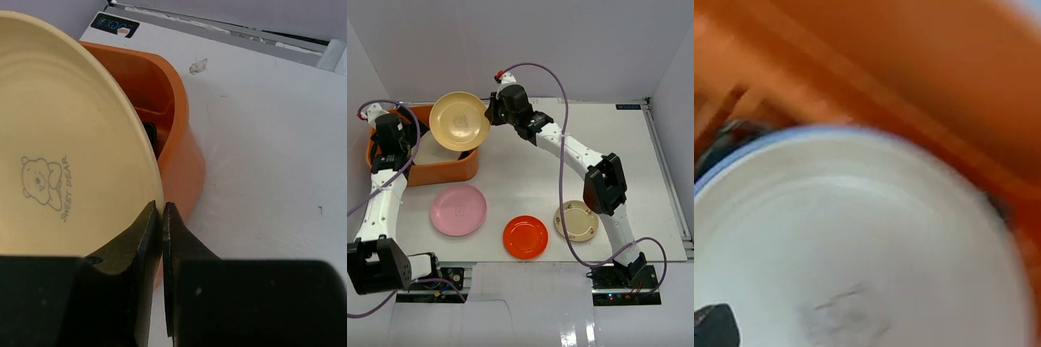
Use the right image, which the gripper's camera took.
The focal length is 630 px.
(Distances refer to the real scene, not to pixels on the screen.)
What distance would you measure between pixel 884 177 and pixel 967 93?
66mm

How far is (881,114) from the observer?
389 millimetres

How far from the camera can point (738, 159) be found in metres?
0.304

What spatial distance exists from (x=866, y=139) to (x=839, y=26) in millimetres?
67

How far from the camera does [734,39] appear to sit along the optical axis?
38.9 cm

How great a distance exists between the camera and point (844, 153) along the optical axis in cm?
32.8

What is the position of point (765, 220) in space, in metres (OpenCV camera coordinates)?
(-0.049, 0.023, 0.309)

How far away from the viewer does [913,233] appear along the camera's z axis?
0.337 m

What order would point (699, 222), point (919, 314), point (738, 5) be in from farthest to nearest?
point (738, 5), point (919, 314), point (699, 222)

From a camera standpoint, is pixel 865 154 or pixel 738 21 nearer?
pixel 865 154

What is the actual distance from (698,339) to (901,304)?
210 mm

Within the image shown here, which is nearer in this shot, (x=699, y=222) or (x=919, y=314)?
(x=699, y=222)

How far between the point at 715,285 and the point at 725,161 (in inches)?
2.27

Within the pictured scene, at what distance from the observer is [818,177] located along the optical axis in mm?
324

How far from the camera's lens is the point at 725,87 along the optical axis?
1.260 feet

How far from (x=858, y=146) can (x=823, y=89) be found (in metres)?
0.075

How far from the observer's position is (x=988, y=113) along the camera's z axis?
1.161 ft

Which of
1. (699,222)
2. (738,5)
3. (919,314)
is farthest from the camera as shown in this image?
(738,5)

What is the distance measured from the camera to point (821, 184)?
32.5 cm

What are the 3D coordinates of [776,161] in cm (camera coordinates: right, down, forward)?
(-4.3, -0.5, 31.3)

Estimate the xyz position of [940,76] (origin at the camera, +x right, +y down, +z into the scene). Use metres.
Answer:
(0.040, -0.052, 0.349)

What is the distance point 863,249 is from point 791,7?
13.8 centimetres
